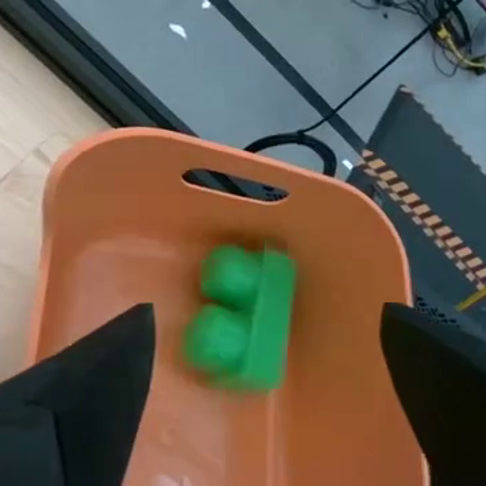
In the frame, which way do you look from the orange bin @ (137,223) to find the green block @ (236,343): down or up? down
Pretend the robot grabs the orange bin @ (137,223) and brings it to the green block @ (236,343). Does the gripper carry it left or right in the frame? right
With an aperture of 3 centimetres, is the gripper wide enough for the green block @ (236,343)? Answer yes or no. no
